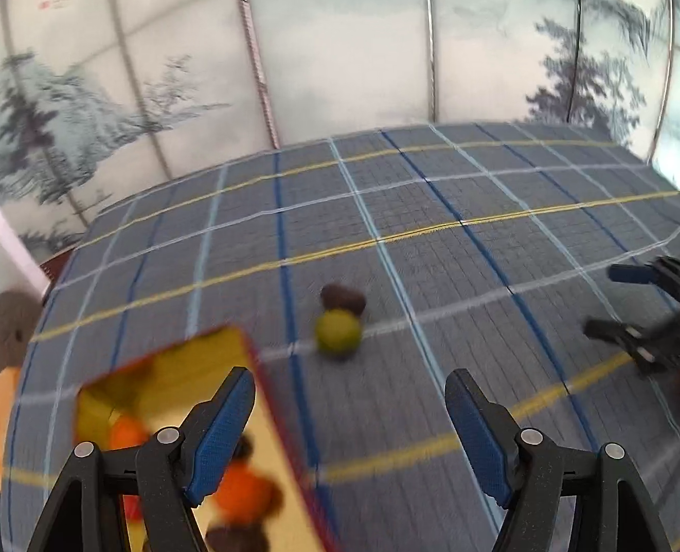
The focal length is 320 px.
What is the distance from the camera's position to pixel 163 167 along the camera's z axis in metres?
1.010

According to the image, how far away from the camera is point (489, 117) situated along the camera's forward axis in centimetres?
85.2

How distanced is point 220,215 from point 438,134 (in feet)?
1.375

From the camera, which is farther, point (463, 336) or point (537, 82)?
point (537, 82)

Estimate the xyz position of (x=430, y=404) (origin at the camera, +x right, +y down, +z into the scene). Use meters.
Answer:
(0.066, 0.094, 0.213)

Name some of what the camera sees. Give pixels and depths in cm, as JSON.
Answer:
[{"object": "red tin", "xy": [250, 479], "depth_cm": 16.3}, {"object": "green fruit", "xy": [338, 331], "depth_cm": 23.3}, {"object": "dark brown fruit", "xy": [343, 298], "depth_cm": 25.6}, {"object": "bench", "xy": [450, 207], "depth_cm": 37.4}]

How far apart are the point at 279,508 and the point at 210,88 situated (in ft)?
3.263

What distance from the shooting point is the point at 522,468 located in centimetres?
5.8

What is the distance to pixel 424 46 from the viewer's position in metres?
0.713

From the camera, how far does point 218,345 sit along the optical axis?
9.17 inches

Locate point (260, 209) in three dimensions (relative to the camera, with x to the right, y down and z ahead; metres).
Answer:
(-0.110, -0.092, 0.422)

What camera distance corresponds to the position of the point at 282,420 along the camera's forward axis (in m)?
0.218

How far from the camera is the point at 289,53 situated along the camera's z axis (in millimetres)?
689

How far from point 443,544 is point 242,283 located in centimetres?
29.9

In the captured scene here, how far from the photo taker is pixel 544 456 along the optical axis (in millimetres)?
56

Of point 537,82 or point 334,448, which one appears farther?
point 537,82

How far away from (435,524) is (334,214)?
1.126 feet
